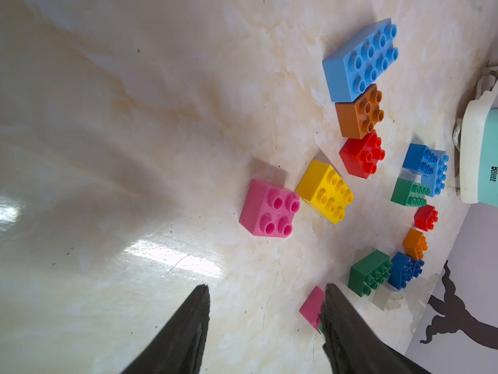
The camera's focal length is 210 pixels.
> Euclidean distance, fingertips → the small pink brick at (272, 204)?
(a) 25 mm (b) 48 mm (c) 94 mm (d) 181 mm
(b) 48 mm
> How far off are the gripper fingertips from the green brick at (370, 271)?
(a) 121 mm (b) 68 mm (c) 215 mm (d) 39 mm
(c) 215 mm
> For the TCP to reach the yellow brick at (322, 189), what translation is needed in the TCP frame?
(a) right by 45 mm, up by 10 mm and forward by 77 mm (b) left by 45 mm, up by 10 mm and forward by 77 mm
(a) right by 45 mm, up by 10 mm and forward by 77 mm
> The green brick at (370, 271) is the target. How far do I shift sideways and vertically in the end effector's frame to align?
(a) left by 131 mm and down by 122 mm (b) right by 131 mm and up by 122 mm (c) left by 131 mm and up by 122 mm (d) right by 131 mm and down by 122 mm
(d) right by 131 mm and down by 122 mm
